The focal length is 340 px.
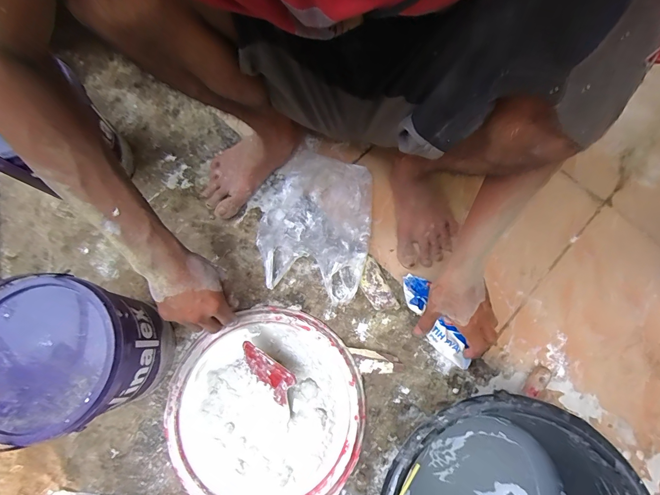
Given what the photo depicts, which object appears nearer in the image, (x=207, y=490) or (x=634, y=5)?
(x=634, y=5)

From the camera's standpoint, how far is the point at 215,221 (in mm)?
627

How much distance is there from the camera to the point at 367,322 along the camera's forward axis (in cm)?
58.9

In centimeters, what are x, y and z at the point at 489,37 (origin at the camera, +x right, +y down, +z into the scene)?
(10.0, -13.3, 21.4)

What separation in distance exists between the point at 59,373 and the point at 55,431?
0.200 feet

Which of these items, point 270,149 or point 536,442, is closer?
point 536,442

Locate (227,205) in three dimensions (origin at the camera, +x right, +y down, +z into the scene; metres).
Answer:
(-0.185, -0.075, 0.614)

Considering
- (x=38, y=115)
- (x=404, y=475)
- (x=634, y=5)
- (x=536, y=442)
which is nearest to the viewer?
(x=634, y=5)

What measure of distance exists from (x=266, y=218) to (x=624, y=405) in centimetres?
68.0

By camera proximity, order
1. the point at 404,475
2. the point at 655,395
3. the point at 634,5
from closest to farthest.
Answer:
the point at 634,5, the point at 404,475, the point at 655,395

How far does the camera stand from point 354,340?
0.580m

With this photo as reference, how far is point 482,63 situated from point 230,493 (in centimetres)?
61.4

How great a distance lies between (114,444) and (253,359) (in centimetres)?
27.0

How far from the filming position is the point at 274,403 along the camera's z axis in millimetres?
518

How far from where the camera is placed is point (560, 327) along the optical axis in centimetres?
59.5

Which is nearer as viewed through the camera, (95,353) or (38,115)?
(38,115)

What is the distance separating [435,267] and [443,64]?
402 millimetres

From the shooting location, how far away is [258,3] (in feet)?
0.949

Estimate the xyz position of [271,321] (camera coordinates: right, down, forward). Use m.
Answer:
(-0.099, 0.125, 0.572)

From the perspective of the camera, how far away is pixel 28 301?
0.416 m

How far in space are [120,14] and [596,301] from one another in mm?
769

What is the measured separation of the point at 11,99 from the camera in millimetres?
297

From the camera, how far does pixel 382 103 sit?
415 mm
